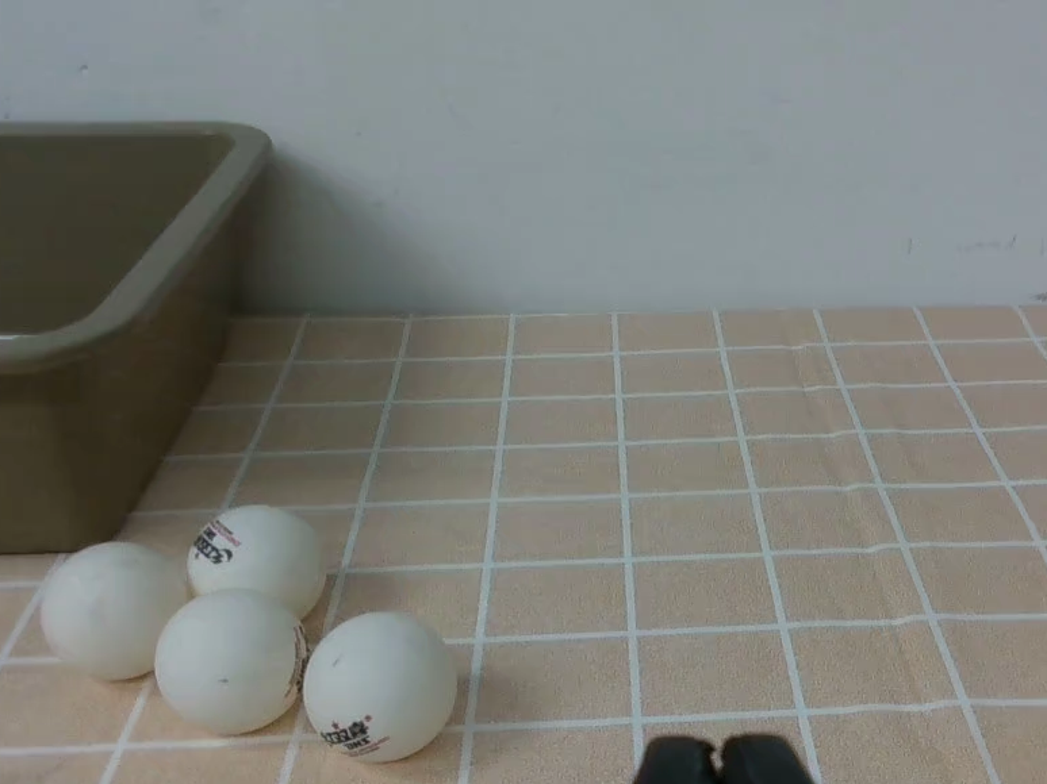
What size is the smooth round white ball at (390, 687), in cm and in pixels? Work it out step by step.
Physical size ≈ 3.9 cm
Edges: (305, 687), (456, 687)
Size in pixels = 456 − 305 = 151 px
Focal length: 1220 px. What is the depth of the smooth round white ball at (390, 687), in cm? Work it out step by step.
Depth = focal length × physical size ÷ size in pixels = 1220 × 3.9 ÷ 151 = 31.5 cm
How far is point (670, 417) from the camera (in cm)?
50.3
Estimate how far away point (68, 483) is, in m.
0.398
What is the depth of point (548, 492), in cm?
45.5
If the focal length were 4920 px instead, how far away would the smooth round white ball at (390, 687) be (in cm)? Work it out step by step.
Depth = focal length × physical size ÷ size in pixels = 4920 × 3.9 ÷ 151 = 127.1 cm
